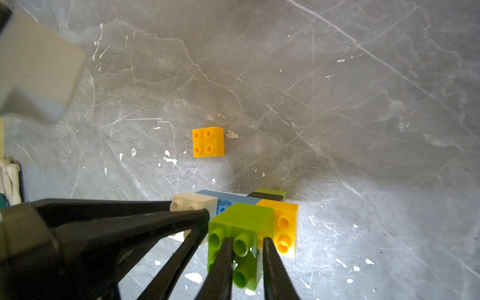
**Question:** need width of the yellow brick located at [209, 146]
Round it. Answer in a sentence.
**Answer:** It measures about 3cm.

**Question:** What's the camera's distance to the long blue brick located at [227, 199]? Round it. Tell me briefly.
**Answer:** Close to 14cm.

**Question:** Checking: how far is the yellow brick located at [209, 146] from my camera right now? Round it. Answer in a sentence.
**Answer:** The camera is 18cm from the yellow brick located at [209, 146].

